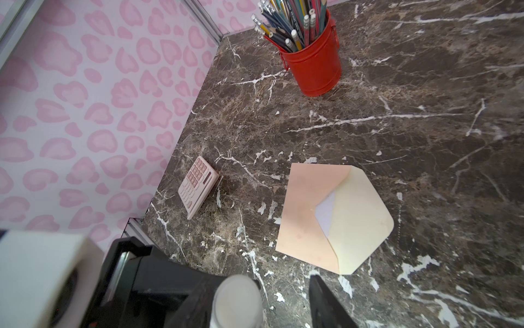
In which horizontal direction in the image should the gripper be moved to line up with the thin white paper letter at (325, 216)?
Right
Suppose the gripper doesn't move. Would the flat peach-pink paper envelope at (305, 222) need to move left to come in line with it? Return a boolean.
True
